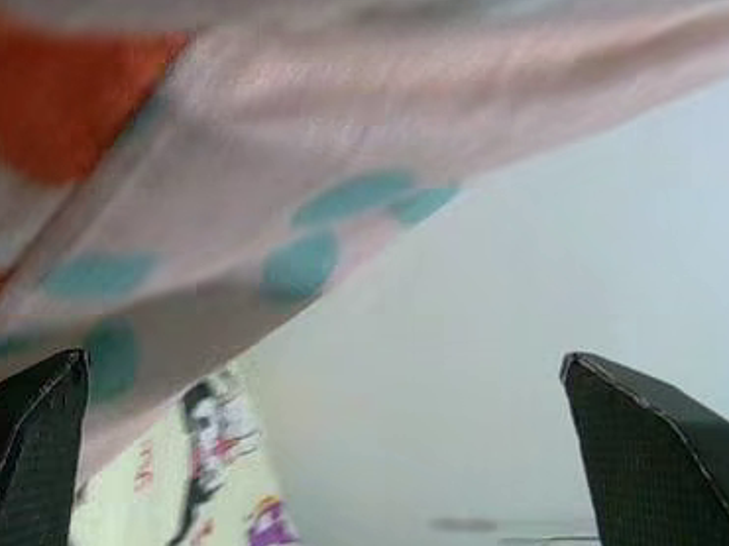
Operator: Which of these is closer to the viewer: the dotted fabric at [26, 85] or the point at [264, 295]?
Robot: The dotted fabric at [26, 85]
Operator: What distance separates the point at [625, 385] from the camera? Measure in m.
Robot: 0.104 m
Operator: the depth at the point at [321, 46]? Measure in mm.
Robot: 78 mm
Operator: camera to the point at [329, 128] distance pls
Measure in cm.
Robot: 8.7 cm
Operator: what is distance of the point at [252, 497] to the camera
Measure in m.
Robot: 1.008 m
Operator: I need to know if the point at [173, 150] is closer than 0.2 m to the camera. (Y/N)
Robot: Y
